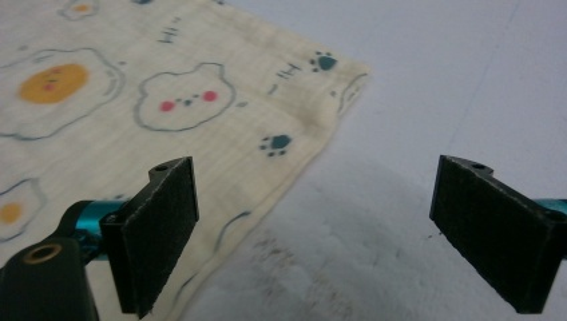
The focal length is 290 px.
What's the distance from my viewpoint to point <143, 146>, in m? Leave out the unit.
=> 0.147
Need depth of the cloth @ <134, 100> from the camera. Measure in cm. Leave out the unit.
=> 16.4
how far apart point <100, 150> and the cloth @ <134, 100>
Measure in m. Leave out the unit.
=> 0.034
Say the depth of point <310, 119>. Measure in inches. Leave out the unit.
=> 6.1
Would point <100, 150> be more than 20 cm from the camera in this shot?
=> no
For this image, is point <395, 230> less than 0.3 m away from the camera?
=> yes
